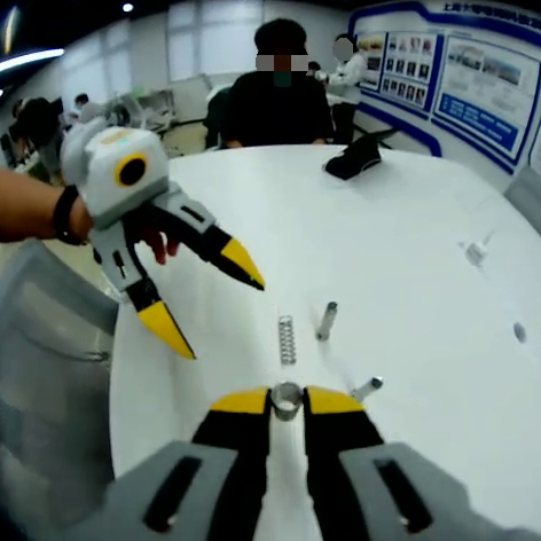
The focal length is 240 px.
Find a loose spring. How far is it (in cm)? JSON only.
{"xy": [288, 339], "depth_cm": 25.2}
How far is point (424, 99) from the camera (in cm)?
188.2
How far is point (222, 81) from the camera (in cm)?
307.7
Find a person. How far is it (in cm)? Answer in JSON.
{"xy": [285, 88], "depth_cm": 77.2}
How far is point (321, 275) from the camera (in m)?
0.32
